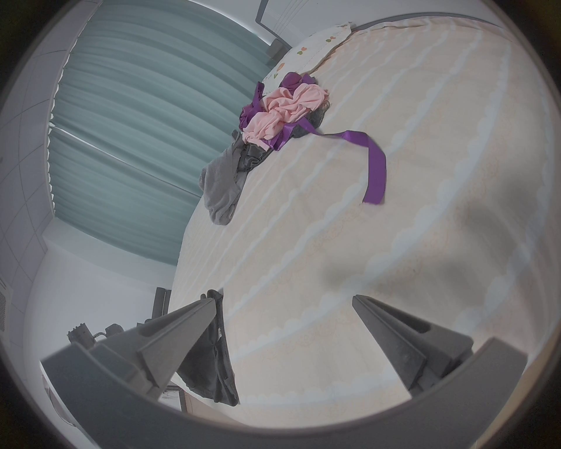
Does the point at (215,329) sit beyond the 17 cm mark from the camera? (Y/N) Y
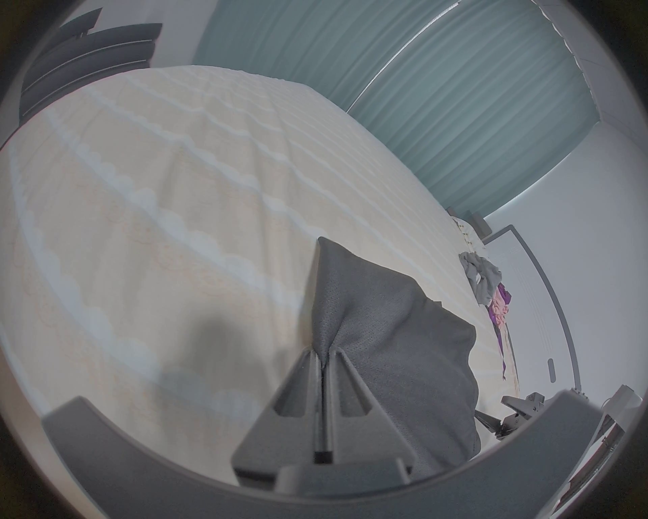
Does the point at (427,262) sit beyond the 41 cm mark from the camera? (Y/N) N
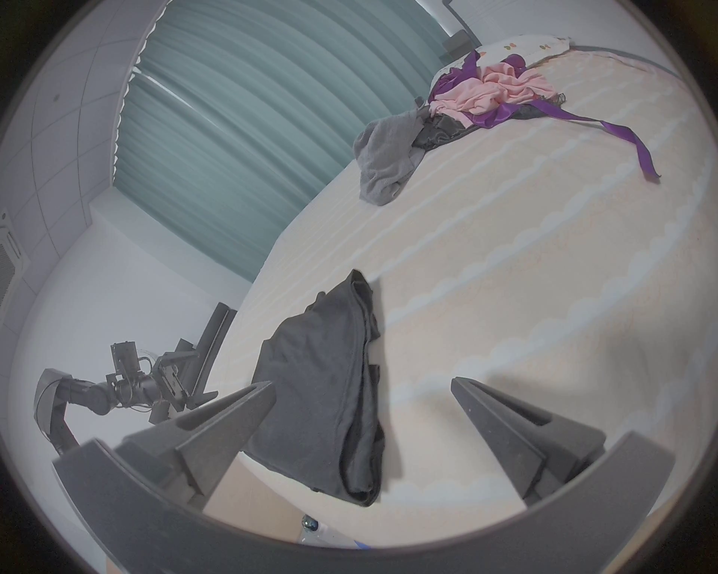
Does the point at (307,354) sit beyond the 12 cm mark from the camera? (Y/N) Y
